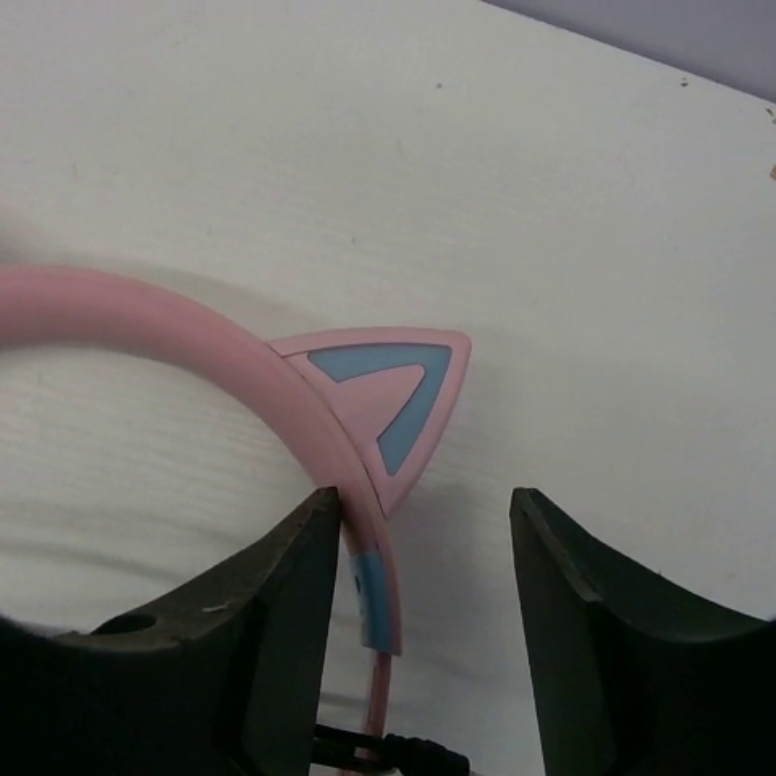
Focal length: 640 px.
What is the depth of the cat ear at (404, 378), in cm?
15.9
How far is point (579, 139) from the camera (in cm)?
20.9
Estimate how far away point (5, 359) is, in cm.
17.1
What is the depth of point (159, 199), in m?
0.183
